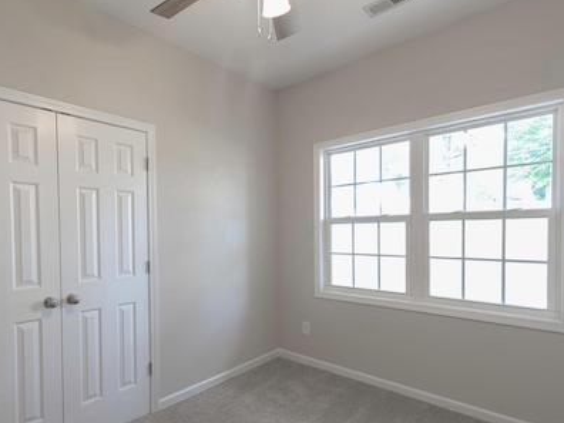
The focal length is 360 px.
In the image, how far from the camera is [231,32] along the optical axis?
2.62 meters

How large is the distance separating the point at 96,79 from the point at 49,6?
435mm

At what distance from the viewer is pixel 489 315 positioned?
2.64 metres

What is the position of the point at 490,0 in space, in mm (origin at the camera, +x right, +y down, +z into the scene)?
(1255, -1298, 2626)

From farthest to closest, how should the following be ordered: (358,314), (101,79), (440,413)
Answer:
(358,314) > (440,413) > (101,79)

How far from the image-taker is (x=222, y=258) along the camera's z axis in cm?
306

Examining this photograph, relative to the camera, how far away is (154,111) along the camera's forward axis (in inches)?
100

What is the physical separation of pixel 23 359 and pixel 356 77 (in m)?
3.21

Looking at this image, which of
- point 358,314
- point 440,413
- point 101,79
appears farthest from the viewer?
point 358,314

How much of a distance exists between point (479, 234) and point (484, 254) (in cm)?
14

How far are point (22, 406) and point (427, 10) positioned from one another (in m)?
3.49

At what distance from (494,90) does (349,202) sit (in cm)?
127

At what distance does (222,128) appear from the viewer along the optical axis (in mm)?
3132

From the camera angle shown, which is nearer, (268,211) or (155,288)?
(155,288)

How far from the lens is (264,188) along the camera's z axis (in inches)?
141

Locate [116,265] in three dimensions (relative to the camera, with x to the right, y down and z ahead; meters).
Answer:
(-1.13, 0.37, 2.21)

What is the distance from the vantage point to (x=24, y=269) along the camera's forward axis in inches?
68.5

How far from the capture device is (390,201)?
10.4ft

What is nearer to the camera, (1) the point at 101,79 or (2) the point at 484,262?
(1) the point at 101,79

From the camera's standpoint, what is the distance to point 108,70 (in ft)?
7.45

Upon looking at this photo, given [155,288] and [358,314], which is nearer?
[155,288]

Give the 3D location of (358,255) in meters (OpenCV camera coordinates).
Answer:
(0.64, 0.42, 3.31)

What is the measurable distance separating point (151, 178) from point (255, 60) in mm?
1378
